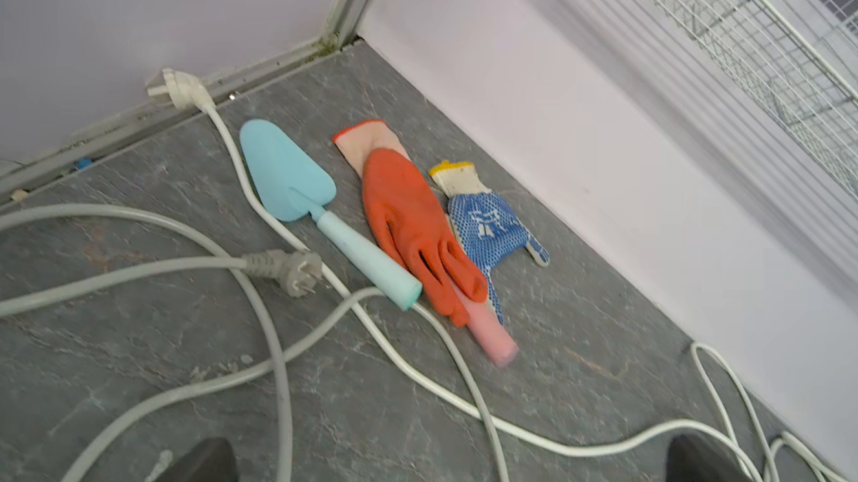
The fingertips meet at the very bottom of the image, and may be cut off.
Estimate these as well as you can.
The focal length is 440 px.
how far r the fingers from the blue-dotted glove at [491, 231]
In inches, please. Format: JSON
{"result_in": 15.8}

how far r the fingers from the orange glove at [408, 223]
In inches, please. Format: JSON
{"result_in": 11.9}

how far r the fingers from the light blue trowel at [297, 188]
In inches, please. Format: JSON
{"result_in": 12.4}

